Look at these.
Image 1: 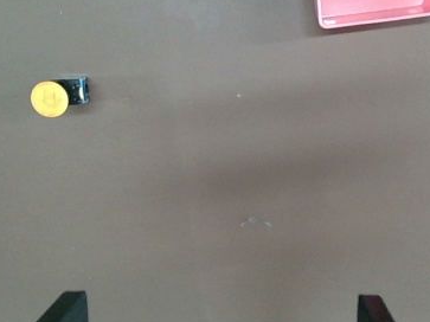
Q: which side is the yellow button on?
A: left
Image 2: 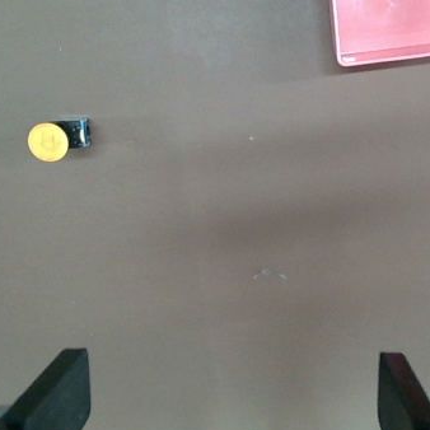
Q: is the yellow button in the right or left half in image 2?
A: left
